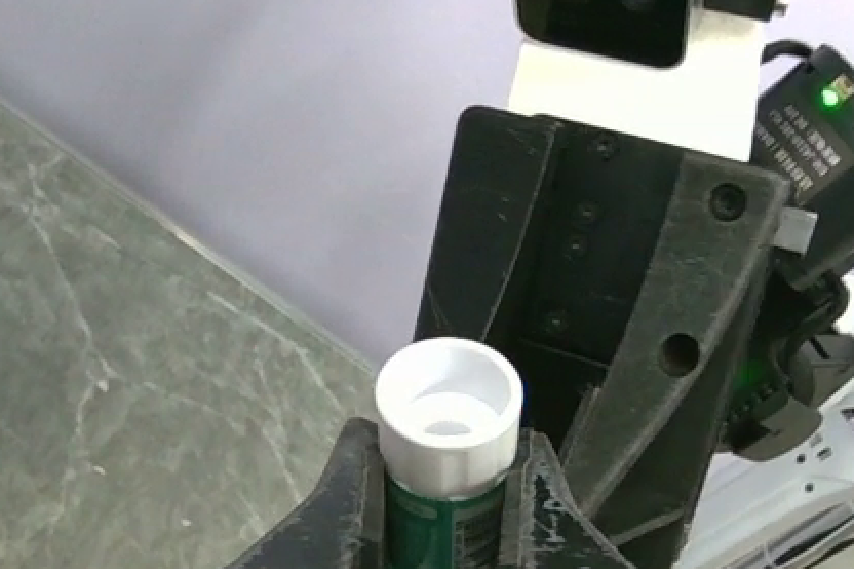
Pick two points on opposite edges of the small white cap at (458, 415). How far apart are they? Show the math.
Physical span ≈ 1.8 cm
Endpoints: (380, 421), (519, 412)
Apparent span = sqrt((519 - 380)^2 + (421 - 412)^2) = 139 px
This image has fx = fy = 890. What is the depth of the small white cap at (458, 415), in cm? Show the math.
Depth = focal length * physical span / apparent span = 890 * 1.8 / 139 = 11.5 cm
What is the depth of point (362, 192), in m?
0.813
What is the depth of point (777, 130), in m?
0.261
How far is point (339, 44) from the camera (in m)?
0.747
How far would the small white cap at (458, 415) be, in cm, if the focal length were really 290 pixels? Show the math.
Depth = focal length * physical span / apparent span = 290 * 1.8 / 139 = 3.8 cm
